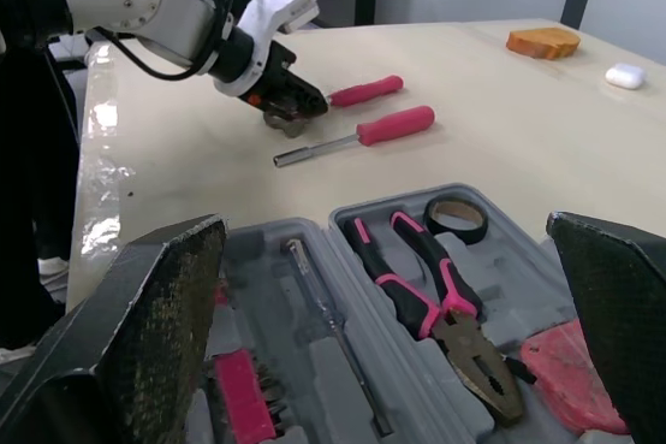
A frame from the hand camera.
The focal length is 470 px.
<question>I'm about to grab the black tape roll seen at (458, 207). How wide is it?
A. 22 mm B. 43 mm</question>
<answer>B</answer>
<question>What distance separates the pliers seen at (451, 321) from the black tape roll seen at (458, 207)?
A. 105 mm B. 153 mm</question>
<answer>A</answer>
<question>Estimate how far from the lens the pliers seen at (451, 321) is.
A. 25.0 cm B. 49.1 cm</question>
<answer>A</answer>
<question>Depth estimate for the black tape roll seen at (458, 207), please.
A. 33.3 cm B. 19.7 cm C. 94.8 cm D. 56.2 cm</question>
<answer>A</answer>
